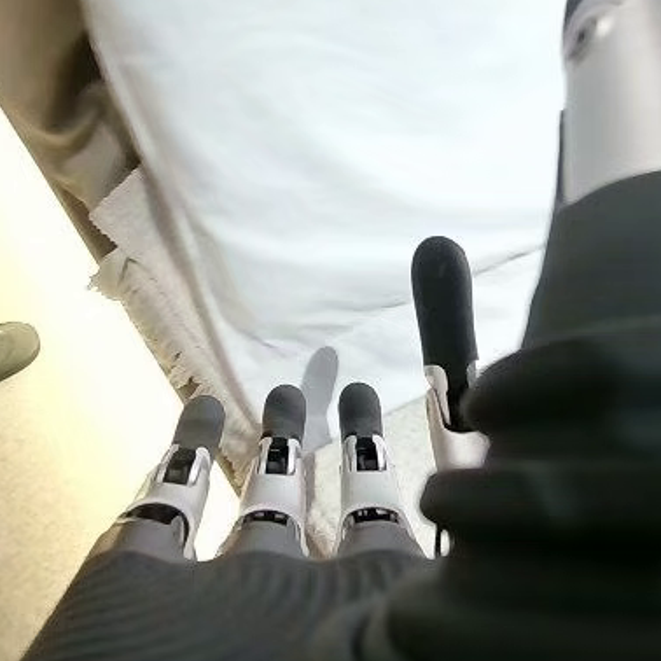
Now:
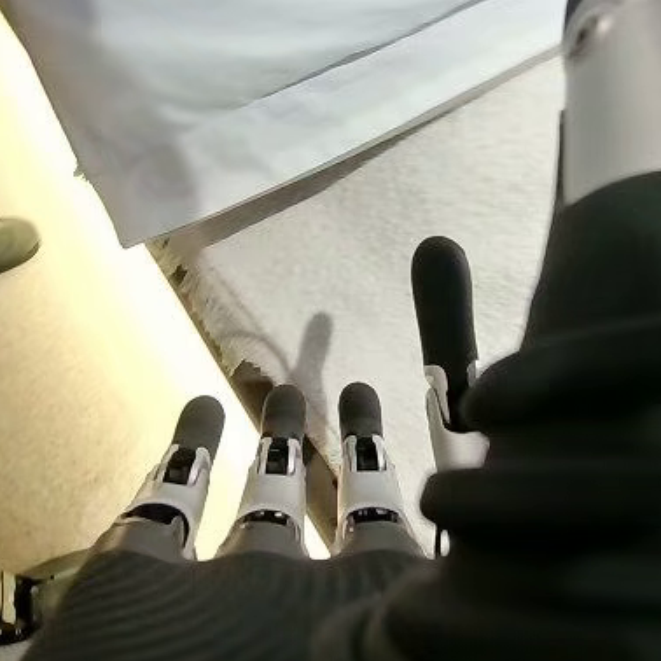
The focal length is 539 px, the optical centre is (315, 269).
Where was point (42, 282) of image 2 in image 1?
[42, 388]
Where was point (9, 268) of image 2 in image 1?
[8, 376]
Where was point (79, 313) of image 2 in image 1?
[80, 422]
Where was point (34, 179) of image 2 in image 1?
[37, 282]
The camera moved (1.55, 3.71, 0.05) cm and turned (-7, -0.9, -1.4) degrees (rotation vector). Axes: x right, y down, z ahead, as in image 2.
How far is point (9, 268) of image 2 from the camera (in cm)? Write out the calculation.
Same point in image 1: (8, 376)
Lens distortion: small
With the camera's turn undone = (8, 376) rotated by (7, 0.9, 1.4) degrees = (22, 301)
Disparity in y = 301 − 268 = 33 px
Pixels from centre = 301 − 269 = 32 px
Depth = (focal length × move down − pixels from centre × move ahead) / disparity = (539 × 3.71 − 32 × 0.05) / 33 = (1999.69 − 1.6) / 33 = 1998.09 / 33 = 60.5 cm
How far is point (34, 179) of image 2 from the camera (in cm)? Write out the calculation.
Same point in image 1: (37, 282)
Lens distortion: small
With the camera's turn undone = (37, 282) rotated by (7, 0.9, 1.4) degrees = (47, 209)
Disparity in y = 209 − 179 = 30 px
Pixels from centre = 209 − 269 = -60 px
Depth = (focal length × move down − pixels from centre × move ahead) / disparity = (539 × 3.71 − (-60) × 0.05) / 30 = (1999.69 − (-3)) / 30 = 2002.69 / 30 = 66.8 cm
